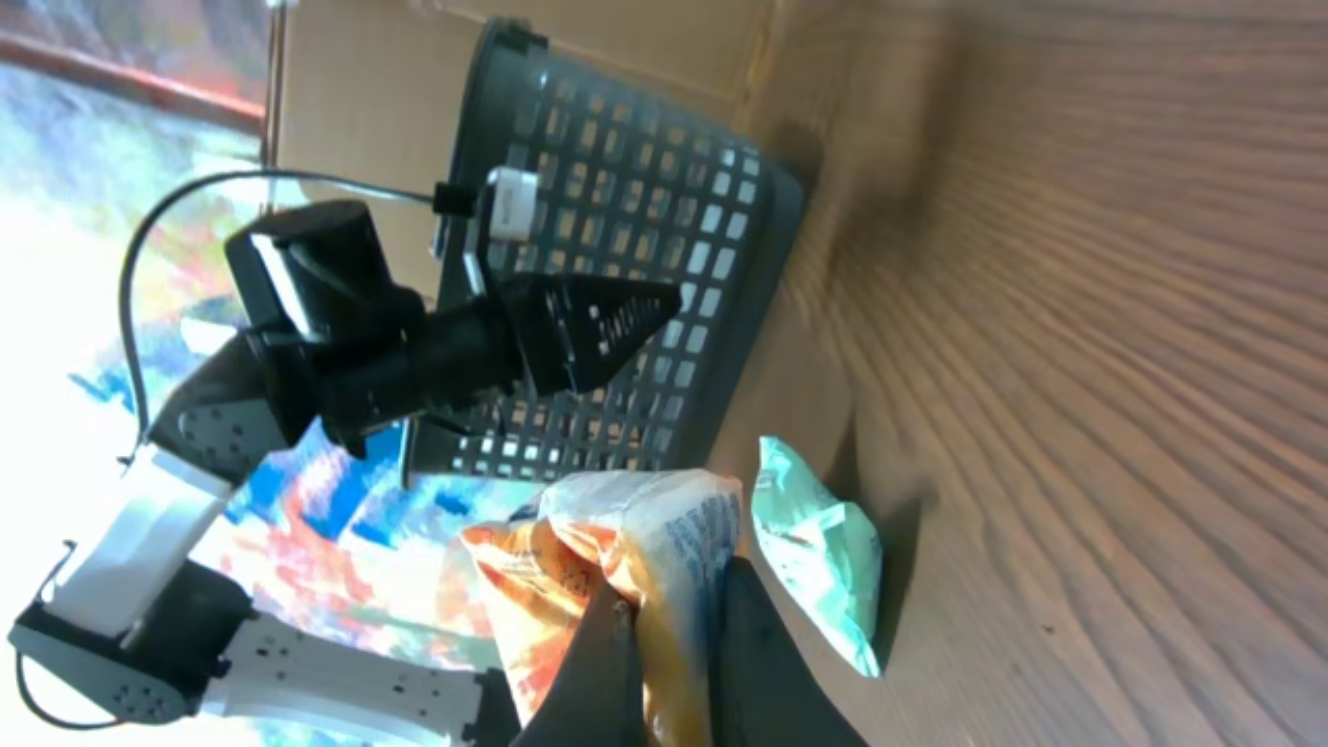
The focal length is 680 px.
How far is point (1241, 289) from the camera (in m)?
0.185
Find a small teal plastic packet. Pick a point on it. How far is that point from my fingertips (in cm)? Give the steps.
Where the fingertips would meet: pixel (656, 617), depth ~ 9.5 cm
Small teal plastic packet: pixel (818, 538), depth ~ 31.2 cm
Forward = object depth - fingertip depth = 31.2 - 9.5 = 21.7 cm
Right of the fingertips ~ 7.5 cm
Down from the fingertips ~ 4.3 cm
Distance = sqrt(forward**2 + right**2 + down**2) = sqrt(21.7**2 + 7.5**2 + 4.3**2) = 23.4 cm
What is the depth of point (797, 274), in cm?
53.5
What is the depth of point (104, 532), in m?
0.410
